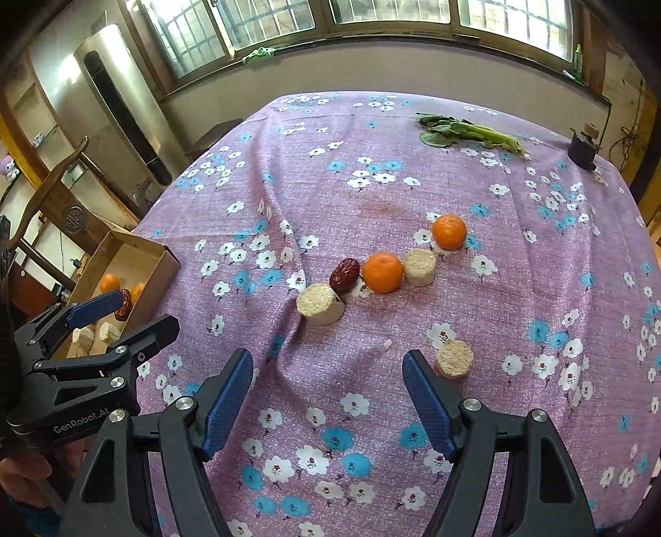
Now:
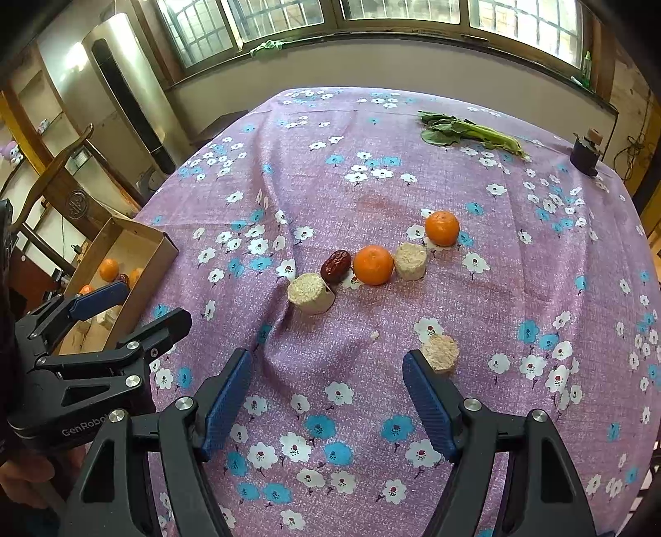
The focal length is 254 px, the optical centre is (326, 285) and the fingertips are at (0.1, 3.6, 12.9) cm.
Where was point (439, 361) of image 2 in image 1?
[454, 366]
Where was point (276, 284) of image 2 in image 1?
[288, 297]
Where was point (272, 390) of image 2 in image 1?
[286, 403]
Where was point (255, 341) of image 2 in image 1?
[268, 354]
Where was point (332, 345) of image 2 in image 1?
[346, 356]
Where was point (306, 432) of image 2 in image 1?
[323, 445]
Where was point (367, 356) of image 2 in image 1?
[382, 365]
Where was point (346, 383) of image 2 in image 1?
[361, 393]
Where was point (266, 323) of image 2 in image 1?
[279, 335]
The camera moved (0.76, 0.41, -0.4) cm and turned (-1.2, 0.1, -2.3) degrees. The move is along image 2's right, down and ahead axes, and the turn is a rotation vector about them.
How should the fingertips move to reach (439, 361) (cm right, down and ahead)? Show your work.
Match in image 1: (454, 366)
Lens distortion: too large to triangulate
Estimated depth ~ 16.5 cm
Right of the camera ~ 8.2 cm
Down from the camera ~ 5.5 cm
From the fingertips = (right, down, depth) - fingertips = (8.2, 5.5, 16.5) - (0.1, 3.6, 12.9) = (8.1, 1.9, 3.6) cm
Would the fingertips close on that exact spot? no
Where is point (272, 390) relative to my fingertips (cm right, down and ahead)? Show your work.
Match in image 1: (286, 403)
Lens distortion: small
With the camera's turn undone = (286, 403) rotated by (1.2, -0.1, 2.3) degrees = (281, 395)
Shift in x = 281 - 272 = 9 px, too small to triangulate
Estimated depth ~ 19.2 cm
Right of the camera ~ -4.5 cm
Down from the camera ~ 8.6 cm
From the fingertips = (right, down, depth) - fingertips = (-4.5, 8.6, 19.2) - (0.1, 3.6, 12.9) = (-4.6, 5.0, 6.3) cm
Would the fingertips close on that exact spot? no
